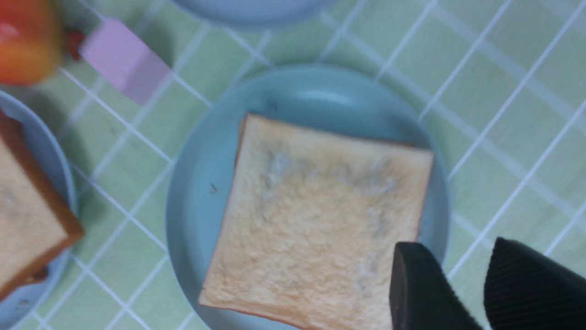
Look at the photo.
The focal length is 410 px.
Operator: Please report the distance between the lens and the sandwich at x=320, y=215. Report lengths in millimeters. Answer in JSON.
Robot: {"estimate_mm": 265}
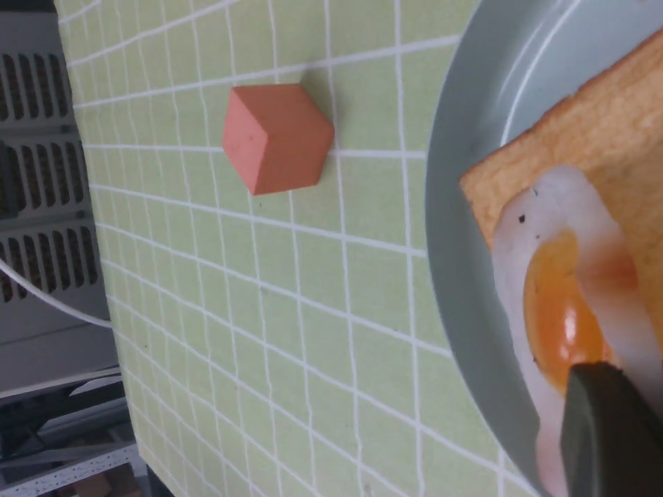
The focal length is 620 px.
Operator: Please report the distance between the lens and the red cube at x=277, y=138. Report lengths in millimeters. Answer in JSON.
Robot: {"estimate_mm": 275}
